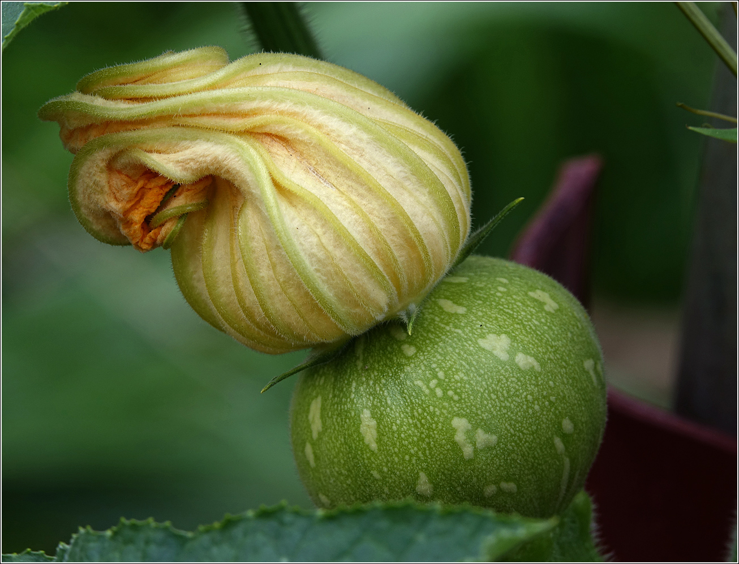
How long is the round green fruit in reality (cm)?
5.1 centimeters
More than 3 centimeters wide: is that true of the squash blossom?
yep
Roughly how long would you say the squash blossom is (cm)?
6.6 centimeters
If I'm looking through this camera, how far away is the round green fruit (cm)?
18.9 centimeters
